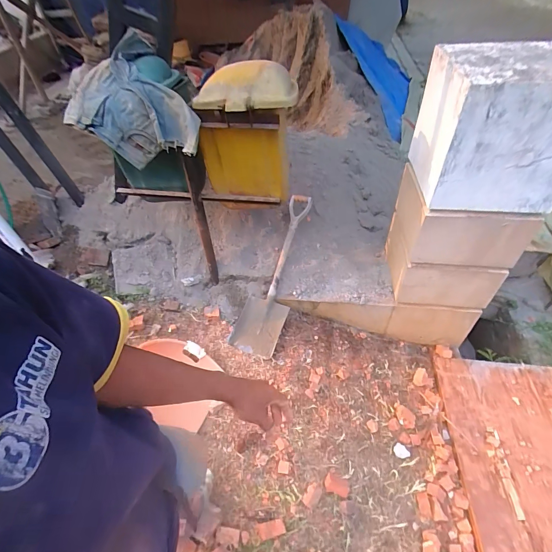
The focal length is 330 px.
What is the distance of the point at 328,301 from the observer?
1603mm

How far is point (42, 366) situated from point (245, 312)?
55.87 inches

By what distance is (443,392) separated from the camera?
1.507m

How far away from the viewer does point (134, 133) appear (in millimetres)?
1064

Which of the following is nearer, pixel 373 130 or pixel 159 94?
pixel 159 94

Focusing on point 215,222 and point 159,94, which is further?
point 215,222

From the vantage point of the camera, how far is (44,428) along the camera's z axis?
18.2 centimetres

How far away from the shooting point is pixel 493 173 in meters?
0.989

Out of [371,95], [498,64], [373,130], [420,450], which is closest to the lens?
[498,64]

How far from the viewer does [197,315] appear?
1639mm

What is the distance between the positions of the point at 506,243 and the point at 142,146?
4.316 ft

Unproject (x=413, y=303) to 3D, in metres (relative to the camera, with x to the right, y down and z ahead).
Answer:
(0.633, 0.129, 1.501)

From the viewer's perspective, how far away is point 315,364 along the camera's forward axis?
1516 millimetres

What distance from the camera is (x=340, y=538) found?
1083 millimetres

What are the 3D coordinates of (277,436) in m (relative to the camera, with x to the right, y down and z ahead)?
(0.005, 0.634, 1.283)

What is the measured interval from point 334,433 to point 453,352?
76.6cm

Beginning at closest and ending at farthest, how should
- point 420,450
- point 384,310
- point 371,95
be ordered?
point 420,450, point 384,310, point 371,95

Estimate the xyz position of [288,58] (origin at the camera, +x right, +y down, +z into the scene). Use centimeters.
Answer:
(9.2, -160.1, 243.1)

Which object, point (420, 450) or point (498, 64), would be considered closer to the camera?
point (498, 64)

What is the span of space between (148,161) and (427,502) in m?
1.626

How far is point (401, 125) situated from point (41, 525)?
8.768 feet

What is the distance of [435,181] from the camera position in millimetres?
1100

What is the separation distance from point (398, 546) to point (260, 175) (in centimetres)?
142.4
